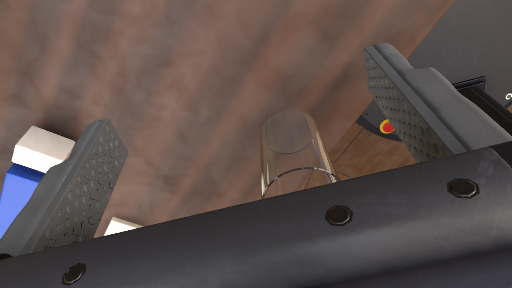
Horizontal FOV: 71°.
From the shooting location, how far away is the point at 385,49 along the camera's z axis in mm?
135

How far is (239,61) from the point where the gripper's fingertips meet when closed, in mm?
202

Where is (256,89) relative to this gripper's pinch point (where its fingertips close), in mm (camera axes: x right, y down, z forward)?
(9, -38, 210)

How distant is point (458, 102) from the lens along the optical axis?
0.10 m

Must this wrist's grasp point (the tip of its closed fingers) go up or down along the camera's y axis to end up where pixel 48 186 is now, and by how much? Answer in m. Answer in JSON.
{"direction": "down", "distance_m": 0.032}

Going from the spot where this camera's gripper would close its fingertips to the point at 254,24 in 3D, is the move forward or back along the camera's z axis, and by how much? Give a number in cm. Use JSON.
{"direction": "forward", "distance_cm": 17.2}

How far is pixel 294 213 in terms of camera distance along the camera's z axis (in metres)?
0.07

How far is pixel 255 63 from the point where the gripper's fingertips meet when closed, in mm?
204

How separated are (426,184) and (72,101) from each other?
1.225ft

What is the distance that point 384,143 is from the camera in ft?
4.47

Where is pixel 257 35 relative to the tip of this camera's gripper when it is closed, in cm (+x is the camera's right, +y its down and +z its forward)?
(1.0, -8.4, 17.8)

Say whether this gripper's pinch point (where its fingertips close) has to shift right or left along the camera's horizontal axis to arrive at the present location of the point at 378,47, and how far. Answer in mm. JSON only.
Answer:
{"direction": "right", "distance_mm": 55}

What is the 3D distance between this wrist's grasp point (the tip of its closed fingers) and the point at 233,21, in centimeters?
19.5

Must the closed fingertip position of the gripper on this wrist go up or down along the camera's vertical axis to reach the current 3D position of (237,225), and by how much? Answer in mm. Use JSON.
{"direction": "down", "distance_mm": 32}

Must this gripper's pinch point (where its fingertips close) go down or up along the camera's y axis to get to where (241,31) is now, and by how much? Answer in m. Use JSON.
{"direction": "up", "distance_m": 0.087}

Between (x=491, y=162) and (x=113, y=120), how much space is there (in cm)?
37.0

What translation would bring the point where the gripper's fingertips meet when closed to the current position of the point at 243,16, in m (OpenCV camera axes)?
(-0.003, -0.098, 0.168)

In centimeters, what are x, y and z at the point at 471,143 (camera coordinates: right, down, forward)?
(5.0, 0.0, 8.4)

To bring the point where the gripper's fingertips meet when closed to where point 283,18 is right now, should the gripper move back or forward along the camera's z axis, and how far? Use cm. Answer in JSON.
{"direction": "forward", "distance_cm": 17.1}

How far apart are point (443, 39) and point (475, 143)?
92.1 centimetres
